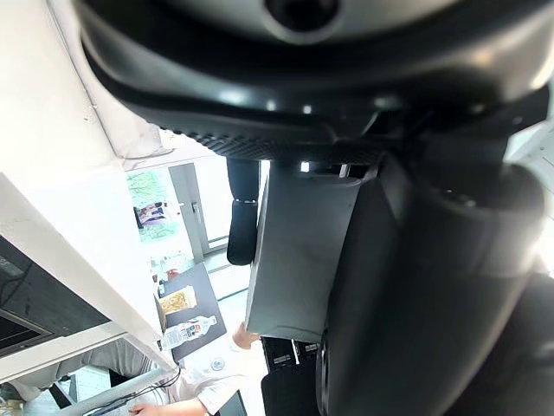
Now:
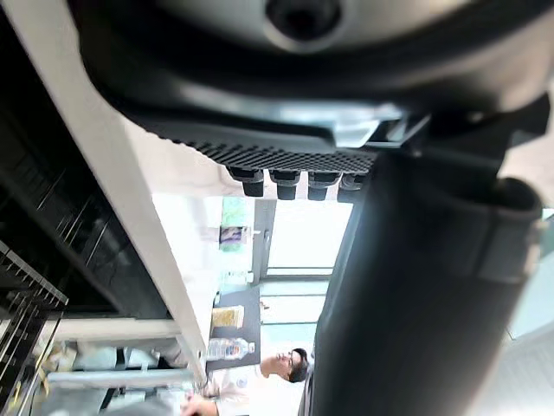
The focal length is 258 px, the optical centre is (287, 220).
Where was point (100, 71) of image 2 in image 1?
on the gripper
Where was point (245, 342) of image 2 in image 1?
[205, 318]
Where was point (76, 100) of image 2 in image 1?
out of view
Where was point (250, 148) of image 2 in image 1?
on the gripper
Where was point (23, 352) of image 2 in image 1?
out of view
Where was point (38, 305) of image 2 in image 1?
out of view
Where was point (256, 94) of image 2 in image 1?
moved
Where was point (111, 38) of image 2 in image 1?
on the gripper
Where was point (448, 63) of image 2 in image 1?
on the gripper
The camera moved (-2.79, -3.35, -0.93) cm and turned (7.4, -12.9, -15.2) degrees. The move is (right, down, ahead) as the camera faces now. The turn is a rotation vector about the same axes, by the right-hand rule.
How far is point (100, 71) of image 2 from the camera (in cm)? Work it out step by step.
Same point in image 1: it moves with the camera, so can't triangulate
Depth by eye ≈ 4.9 cm
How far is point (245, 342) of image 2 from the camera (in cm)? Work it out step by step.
Same point in image 1: (205, 318)
Lens distortion: small
With the camera's turn undone = (205, 318) rotated by (-7.4, 12.9, 15.2) degrees = (236, 333)
Parallax in x = 236 - 245 = -9 px, too small to triangulate
Depth by eye ≈ 99.7 cm
